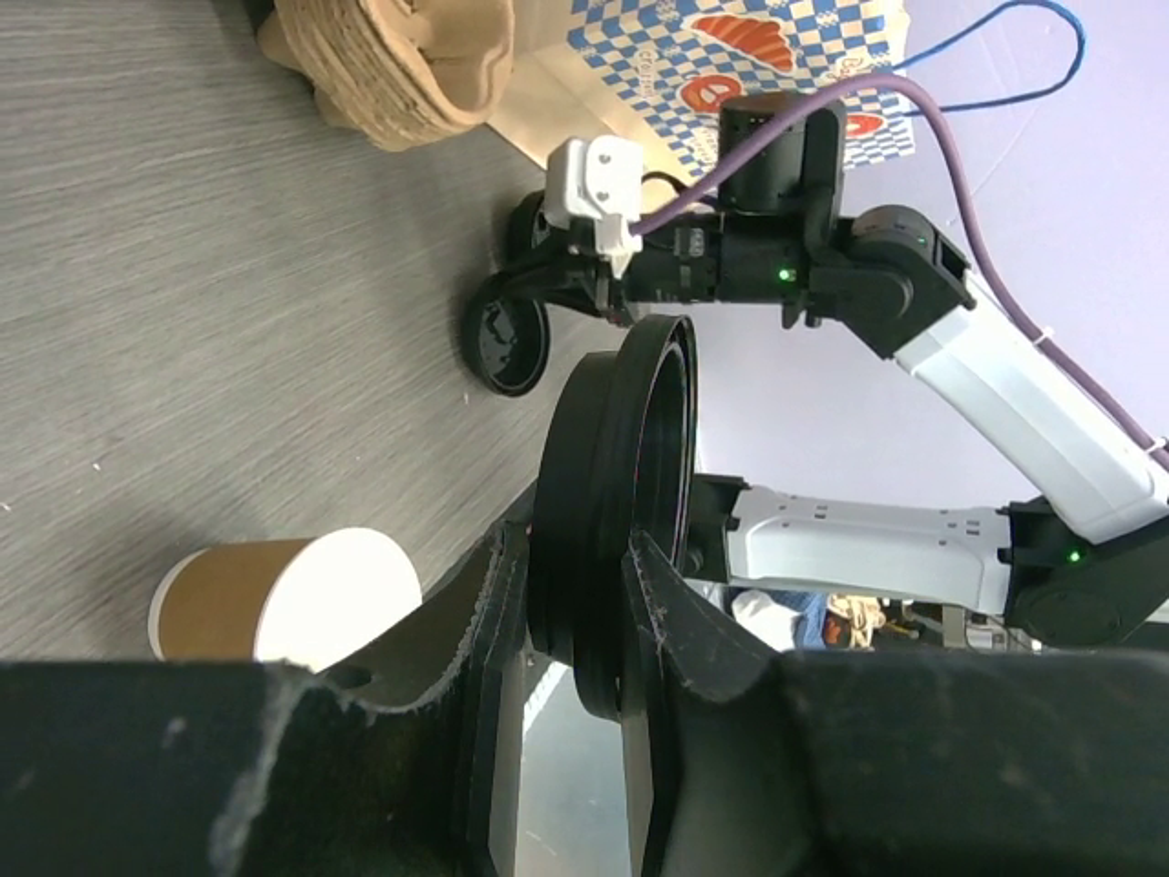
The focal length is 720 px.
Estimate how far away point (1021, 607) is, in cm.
46.6
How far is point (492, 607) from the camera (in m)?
0.094
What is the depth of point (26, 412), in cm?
27.1
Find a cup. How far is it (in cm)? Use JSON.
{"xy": [302, 602], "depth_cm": 27.3}
